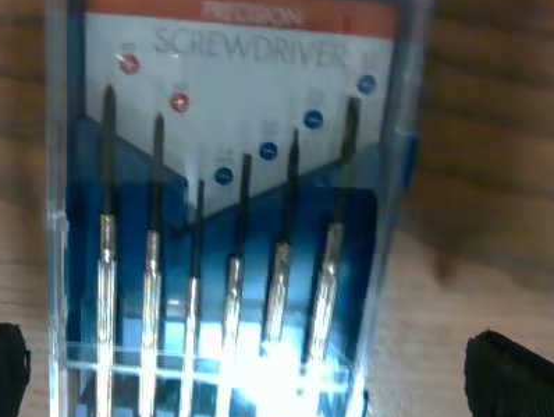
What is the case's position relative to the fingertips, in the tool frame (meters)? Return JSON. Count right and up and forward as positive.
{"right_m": -0.002, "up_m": 0.055, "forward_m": 0.027}
